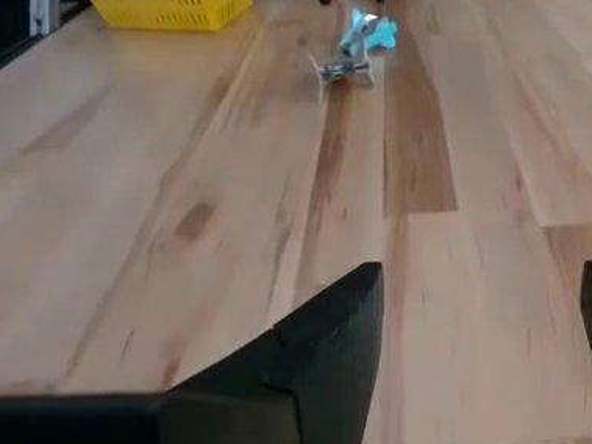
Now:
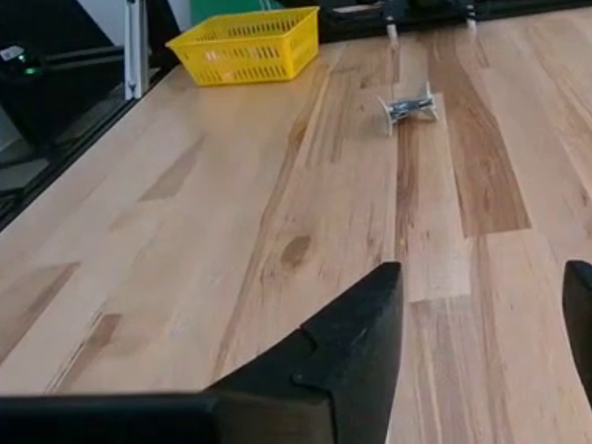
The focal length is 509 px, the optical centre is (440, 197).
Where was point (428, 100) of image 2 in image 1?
[365, 63]
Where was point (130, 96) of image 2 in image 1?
[35, 31]
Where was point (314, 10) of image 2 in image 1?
out of view
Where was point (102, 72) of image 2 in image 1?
[5, 1]
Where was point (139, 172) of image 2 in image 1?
[30, 119]
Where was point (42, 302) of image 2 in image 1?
out of view
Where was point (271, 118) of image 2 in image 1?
[192, 69]
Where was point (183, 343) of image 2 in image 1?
[44, 321]
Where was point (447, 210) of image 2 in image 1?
[369, 185]
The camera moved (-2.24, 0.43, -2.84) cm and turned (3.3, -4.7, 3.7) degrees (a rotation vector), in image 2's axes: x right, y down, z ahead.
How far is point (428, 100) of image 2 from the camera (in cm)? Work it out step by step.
In image 1: (365, 63)
Lens distortion: small
With the camera's turn undone = (365, 63) rotated by (-3.3, 4.7, -3.7) degrees = (401, 99)
Disparity in x = 401 - 428 = -27 px
Pixels from centre = 401 - 440 = -39 px
Depth = (focal length * move right - pixels from centre * move ahead) / disparity = (509 * (-2.24) - (-39) * (-2.84)) / (-27) = (-1140.16 - 110.76) / (-27) = -1250.92 / (-27) = 46.3 cm
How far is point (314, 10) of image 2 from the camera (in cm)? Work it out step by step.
In image 1: out of view, so can't triangulate
Depth: about 63.7 cm
